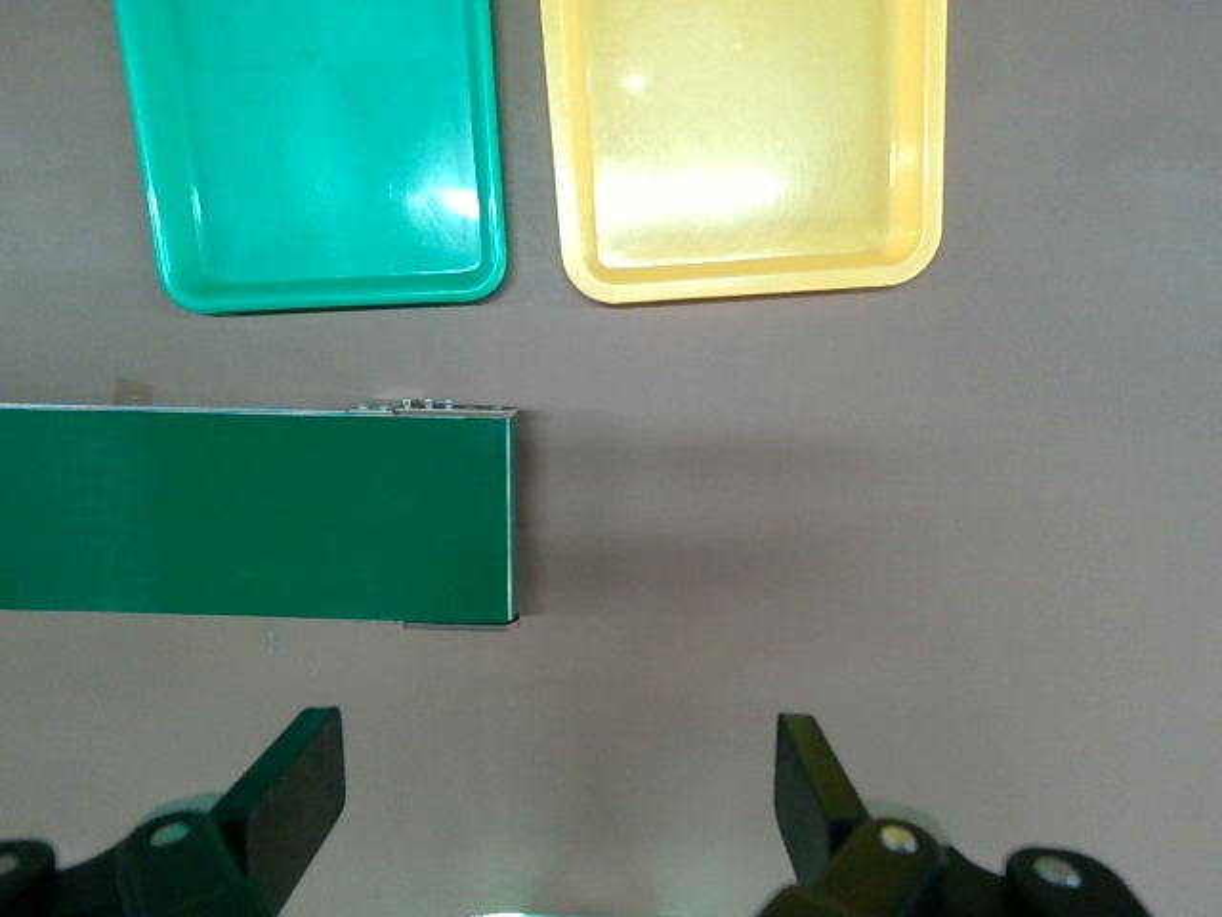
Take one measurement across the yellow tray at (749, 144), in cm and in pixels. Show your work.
Actual size ≈ 26.6 cm
Opposite edges: (554, 151), (942, 151)
Size in the image = 942 − 554 = 388 px
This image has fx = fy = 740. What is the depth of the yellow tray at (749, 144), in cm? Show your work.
Depth = focal length × actual size ÷ size in the image = 740 × 26.6 ÷ 388 = 50.7 cm
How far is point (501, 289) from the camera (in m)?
0.549
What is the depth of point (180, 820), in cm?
11.2
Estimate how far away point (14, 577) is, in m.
0.527
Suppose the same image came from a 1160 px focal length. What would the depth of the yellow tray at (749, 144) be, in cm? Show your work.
Depth = focal length × actual size ÷ size in the image = 1160 × 26.6 ÷ 388 = 79.5 cm
